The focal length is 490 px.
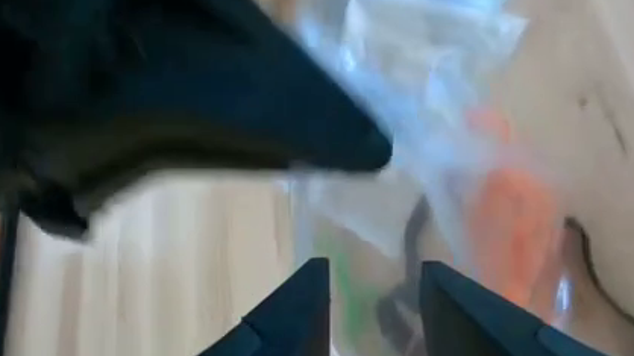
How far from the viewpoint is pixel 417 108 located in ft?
0.97

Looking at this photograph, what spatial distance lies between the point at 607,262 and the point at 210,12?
0.657 ft

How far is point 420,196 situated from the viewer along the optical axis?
27.8cm

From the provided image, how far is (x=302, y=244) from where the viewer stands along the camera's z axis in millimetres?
318

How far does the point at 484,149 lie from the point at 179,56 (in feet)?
0.65

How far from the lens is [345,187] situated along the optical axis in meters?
0.31

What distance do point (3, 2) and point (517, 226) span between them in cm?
22.6

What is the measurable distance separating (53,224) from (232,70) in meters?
0.09

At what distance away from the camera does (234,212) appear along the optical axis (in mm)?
364

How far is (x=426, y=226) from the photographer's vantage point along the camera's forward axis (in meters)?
0.27

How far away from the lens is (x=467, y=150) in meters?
0.27

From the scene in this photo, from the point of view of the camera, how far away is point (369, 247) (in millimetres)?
287

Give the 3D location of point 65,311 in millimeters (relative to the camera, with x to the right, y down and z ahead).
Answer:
(-231, 123, 454)

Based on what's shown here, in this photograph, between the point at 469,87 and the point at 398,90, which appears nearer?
the point at 469,87

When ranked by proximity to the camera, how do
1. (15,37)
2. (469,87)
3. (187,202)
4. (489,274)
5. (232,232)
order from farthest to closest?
1. (187,202)
2. (232,232)
3. (469,87)
4. (489,274)
5. (15,37)

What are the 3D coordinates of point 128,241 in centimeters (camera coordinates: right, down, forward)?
(-16.3, 5.6, 42.9)

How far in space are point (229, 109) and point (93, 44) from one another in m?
0.03

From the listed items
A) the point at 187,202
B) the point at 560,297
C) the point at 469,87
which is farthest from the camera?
the point at 187,202

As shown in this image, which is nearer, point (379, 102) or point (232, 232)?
point (379, 102)

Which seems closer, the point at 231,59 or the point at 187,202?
the point at 231,59

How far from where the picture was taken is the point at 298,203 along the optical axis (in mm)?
330

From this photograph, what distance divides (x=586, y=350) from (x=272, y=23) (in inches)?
3.57

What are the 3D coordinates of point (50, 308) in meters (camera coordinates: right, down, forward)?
(-0.254, 0.125, 0.470)
